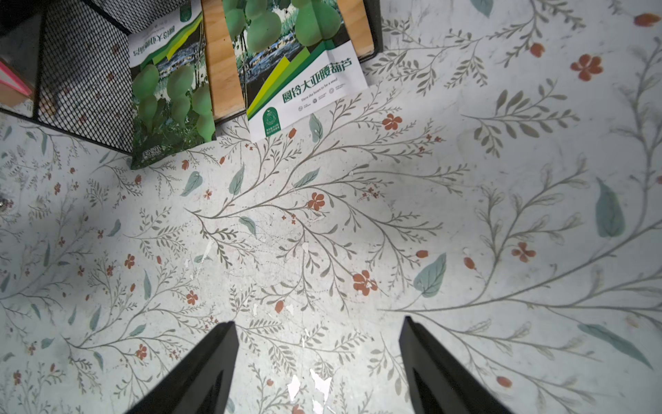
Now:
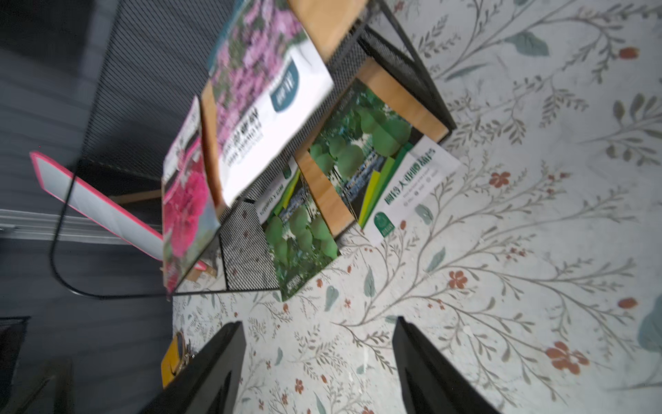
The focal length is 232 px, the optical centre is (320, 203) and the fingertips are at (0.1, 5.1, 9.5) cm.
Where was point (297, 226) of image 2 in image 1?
[176, 87]
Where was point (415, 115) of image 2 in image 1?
[352, 12]
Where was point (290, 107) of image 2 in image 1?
out of view
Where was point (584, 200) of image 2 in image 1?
[439, 166]
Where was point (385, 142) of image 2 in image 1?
[309, 27]
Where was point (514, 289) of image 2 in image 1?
[355, 223]
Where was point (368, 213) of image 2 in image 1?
[261, 104]
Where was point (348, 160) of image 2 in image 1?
[261, 30]
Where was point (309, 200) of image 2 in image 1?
[201, 61]
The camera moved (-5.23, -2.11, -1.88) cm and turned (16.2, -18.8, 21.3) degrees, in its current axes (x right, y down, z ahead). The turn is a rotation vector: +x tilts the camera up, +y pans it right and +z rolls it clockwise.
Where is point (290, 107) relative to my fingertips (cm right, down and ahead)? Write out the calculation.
Match in image 1: out of view, so can't triangulate
Depth ≈ 13.9 cm
Right of the camera ≈ -1.8 cm
Down from the camera ≈ -5.3 cm
From the fingertips = (right, down, depth) - fingertips = (-1.8, -5.3, 13.9) - (0.1, 5.1, 9.5) = (-1.9, -10.4, 4.4) cm
Would closing now pinch that exact spot? no
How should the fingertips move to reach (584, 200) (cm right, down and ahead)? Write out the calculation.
Match in image 1: (439, 166)
Lens distortion: small
Corrected for the turn = (439, 166) rotated by (-16.2, 18.8, -21.3) degrees = (534, 164)
Parallax in x = 534 - 584 = -50 px
Pixels from centre = 534 - 320 = 214 px
Depth = (focal length × move right - pixels from centre × move ahead) / parallax = (232 × (-5.23) - 214 × (-1.88)) / (-50) = (-1213.36 - (-402.32)) / (-50) = -811.04 / (-50) = 16.2 cm
Right of the camera = (x - centre x) × depth / focal length = (584 - 320) × 16.2 / 232 = 18.4 cm
Down from the camera = (y - centre y) × depth / focal length = (200 - 203) × 16.2 / 232 = -0.2 cm
From the fingertips = (right, down, depth) - fingertips = (18.4, -0.2, 16.2) - (0.1, 5.1, 9.5) = (18.3, -5.3, 6.7) cm
Would closing now pinch that exact spot? no
